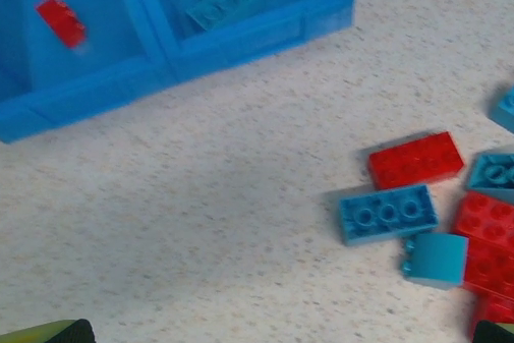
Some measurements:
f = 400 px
(1) the depth at the red lego at (431,159)? Use m. Roughly is fine. Digits only.
Solution: 0.29
(2) To grasp the red lego at (431,159), what opening width is needed? Use m. Roughly is fine. Digits only.
Solution: 0.03
(3) Whats the length of the red lego at (431,159)
Use m. Roughly is fine. Digits only.
Solution: 0.07
(4) In this picture, how far from the camera is the blue bin? Use m. Roughly is fine. Digits only.
Solution: 0.35
(5) So how far is the blue bin at (20,84) from the red lego at (431,159)? Use m. Roughly is fine. Digits only.
Solution: 0.35
